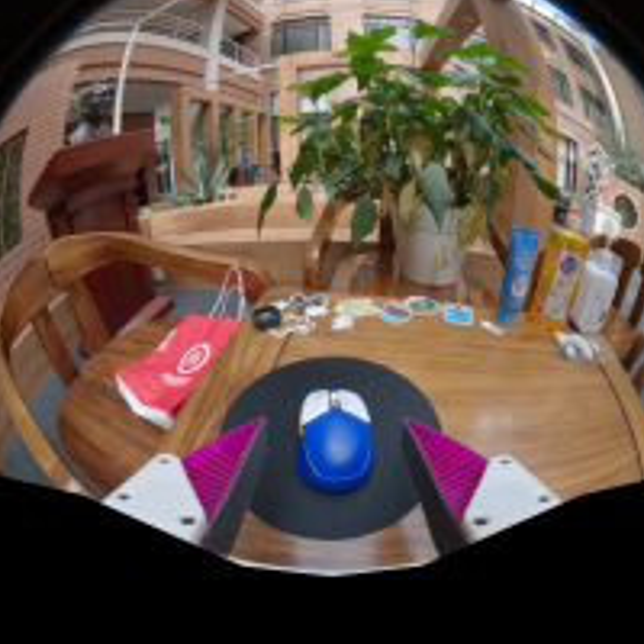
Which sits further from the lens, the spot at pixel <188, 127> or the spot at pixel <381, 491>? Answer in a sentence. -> My answer is the spot at pixel <188, 127>.
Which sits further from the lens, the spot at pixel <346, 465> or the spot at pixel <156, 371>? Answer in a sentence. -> My answer is the spot at pixel <156, 371>.
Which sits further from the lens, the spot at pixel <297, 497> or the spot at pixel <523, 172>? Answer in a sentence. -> My answer is the spot at pixel <523, 172>.
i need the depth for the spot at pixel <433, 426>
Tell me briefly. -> 25.0 cm.
